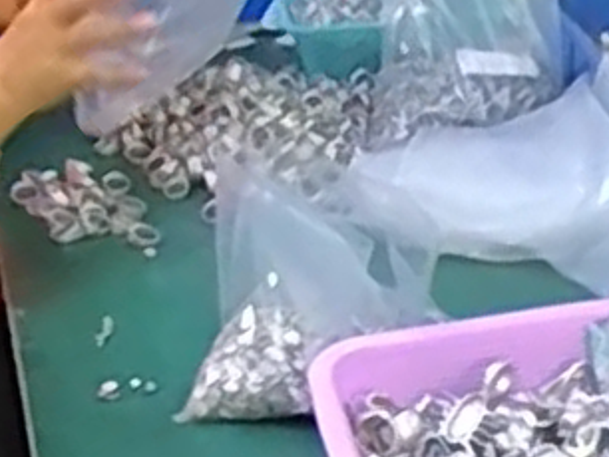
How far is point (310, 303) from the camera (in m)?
0.718
